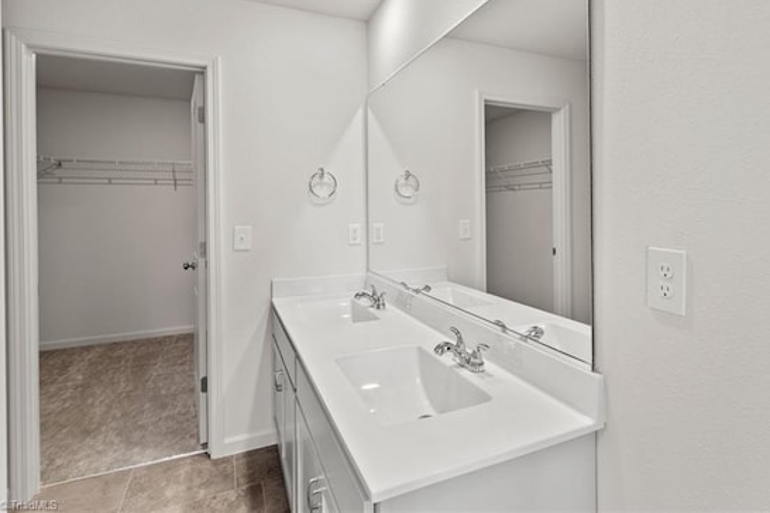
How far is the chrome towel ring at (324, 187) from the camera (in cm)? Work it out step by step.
Opposite edges: (322, 167), (322, 202)
Real span ≈ 19.0 cm
Apparent span = 202 − 167 = 35 px
Focal length ≈ 470 px
Distance from the camera = focal length × real span / apparent span = 470 × 19.0 / 35 = 255.1 cm
